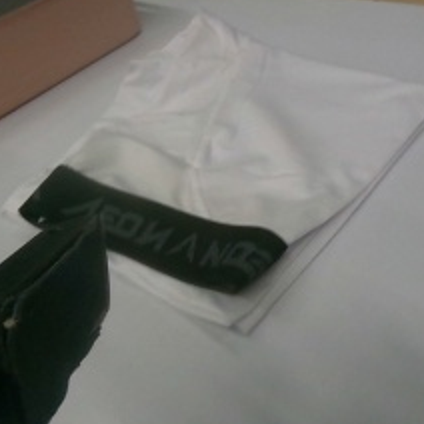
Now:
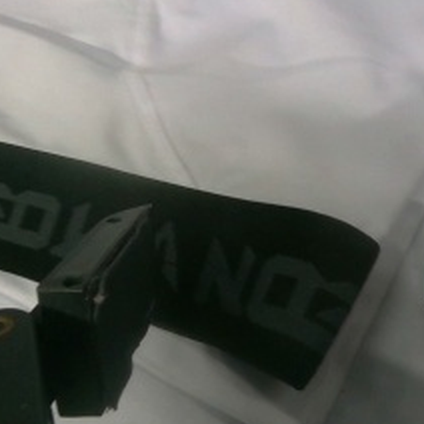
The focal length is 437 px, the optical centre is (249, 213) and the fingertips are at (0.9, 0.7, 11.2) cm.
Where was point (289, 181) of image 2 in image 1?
[254, 219]
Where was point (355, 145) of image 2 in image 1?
[290, 209]
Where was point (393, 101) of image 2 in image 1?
[314, 194]
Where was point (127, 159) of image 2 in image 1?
[180, 204]
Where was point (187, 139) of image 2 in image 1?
[212, 199]
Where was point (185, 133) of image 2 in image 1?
[211, 197]
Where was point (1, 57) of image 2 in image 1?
[129, 154]
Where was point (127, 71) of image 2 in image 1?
[189, 168]
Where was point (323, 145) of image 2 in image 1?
[275, 208]
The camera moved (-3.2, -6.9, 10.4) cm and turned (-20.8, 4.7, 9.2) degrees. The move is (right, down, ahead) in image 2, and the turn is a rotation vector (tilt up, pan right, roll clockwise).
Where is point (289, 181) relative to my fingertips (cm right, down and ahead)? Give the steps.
In image 1: (254, 219)
Lens distortion: small
Without the rotation = (254, 219) rotated by (20.8, -4.7, -9.2) degrees = (205, 56)
Parallax in y = 56 - 181 = -125 px
Pixels from centre = 56 - 213 = -157 px
Depth = (focal length · move down - pixels from centre · move ahead) / parallax = (437 · (-6.9) - (-157) · 10.4) / (-125) = (-3015.3 - (-1632.8)) / (-125) = -1382.5 / (-125) = 11.1 cm
Right of the camera = (x - centre x) · depth / focal length = (289 - 249) · 11.1 / 437 = 1.0 cm
Down from the camera = (y - centre y) · depth / focal length = (181 - 213) · 11.1 / 437 = -0.8 cm
Offset = (right, down, depth) - fingertips = (1.0, -0.8, 11.1) - (0.9, 0.7, 11.2) = (0.1, -1.5, -0.1) cm
Would closing now pinch that exact spot? maybe
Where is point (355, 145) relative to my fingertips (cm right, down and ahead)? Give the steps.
In image 1: (290, 209)
Lens distortion: small
Without the rotation = (290, 209) rotated by (20.8, -4.7, -9.2) degrees = (241, 39)
Parallax in x = 241 - 355 = -114 px
Pixels from centre = 241 - 249 = -8 px
Depth = (focal length · move right - pixels from centre · move ahead) / parallax = (437 · (-3.2) - (-8) · 10.4) / (-114) = (-1398.4 - (-83.2)) / (-114) = -1315.2 / (-114) = 11.5 cm
Right of the camera = (x - centre x) · depth / focal length = (355 - 249) · 11.5 / 437 = 2.8 cm
Down from the camera = (y - centre y) · depth / focal length = (145 - 213) · 11.5 / 437 = -1.8 cm
Offset = (right, down, depth) - fingertips = (2.8, -1.8, 11.5) - (0.9, 0.7, 11.2) = (1.9, -2.5, 0.3) cm
Would closing now pinch that exact spot? no
